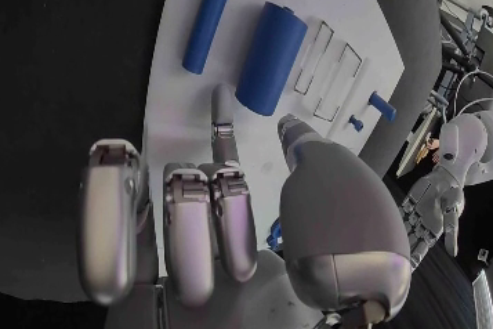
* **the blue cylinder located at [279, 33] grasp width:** 2.9 cm
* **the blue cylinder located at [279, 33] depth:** 10.8 cm
